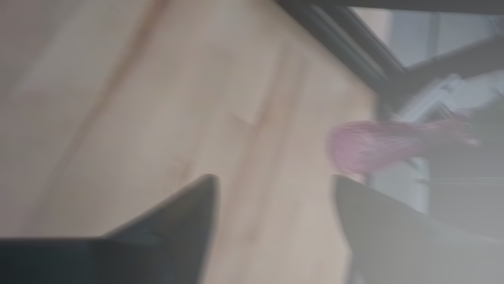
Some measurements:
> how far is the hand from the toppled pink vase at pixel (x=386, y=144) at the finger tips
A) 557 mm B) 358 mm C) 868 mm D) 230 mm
D
